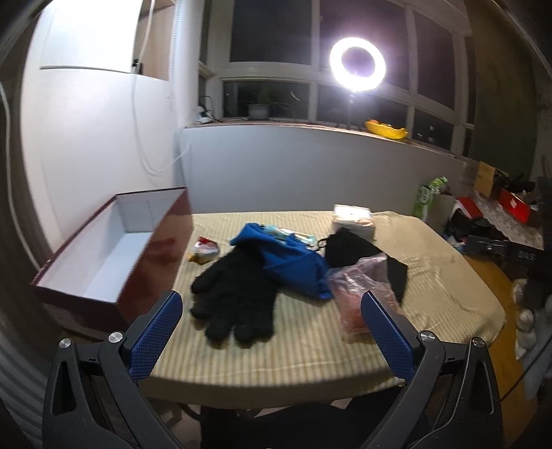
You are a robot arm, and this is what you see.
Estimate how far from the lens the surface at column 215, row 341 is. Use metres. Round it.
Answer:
0.23
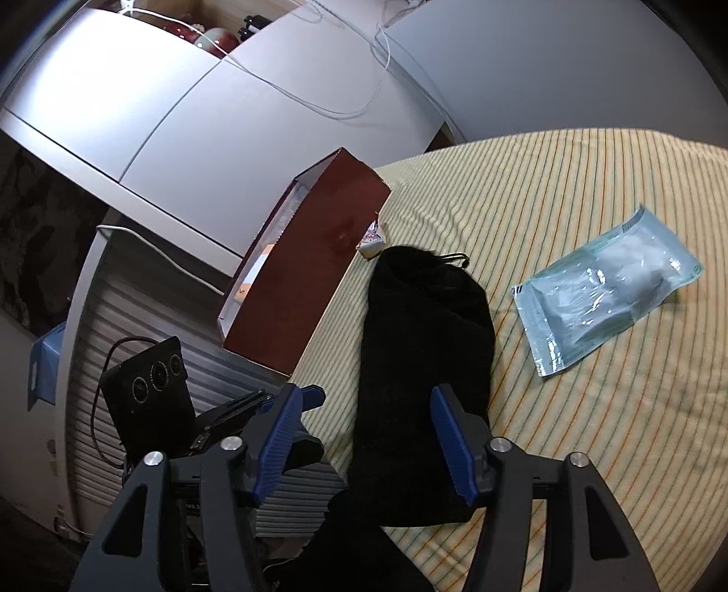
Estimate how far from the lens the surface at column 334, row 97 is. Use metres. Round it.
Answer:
0.46
